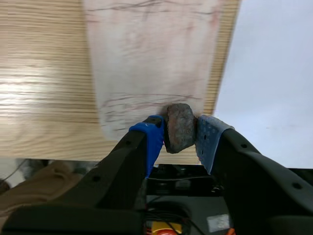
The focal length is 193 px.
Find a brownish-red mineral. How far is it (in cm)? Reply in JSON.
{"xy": [180, 123], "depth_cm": 13.7}
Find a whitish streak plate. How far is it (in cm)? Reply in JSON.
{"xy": [152, 54], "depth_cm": 10.6}
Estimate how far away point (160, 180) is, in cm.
42.5
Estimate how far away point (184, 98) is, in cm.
12.5
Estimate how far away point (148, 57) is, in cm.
10.6
